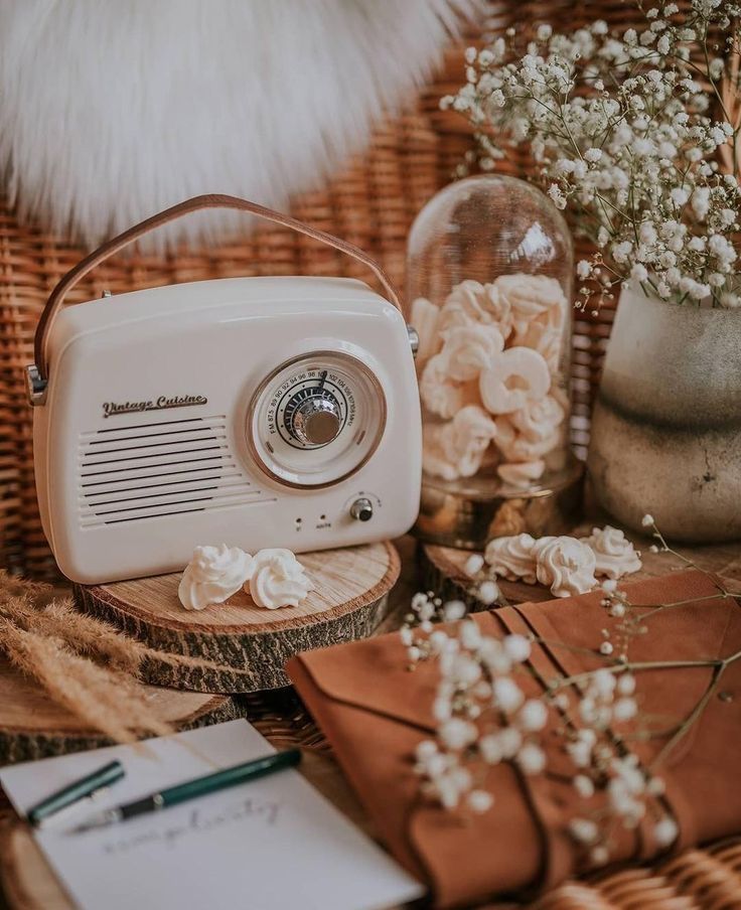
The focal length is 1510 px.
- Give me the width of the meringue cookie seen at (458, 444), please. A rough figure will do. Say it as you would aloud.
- four centimetres
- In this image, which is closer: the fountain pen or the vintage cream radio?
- the fountain pen
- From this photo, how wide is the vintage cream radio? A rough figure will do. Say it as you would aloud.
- twenty-two centimetres
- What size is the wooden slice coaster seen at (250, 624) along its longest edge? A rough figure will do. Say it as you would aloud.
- seventeen centimetres
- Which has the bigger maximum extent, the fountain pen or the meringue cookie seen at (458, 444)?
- the fountain pen
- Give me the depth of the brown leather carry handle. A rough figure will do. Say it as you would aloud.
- eighty-four centimetres
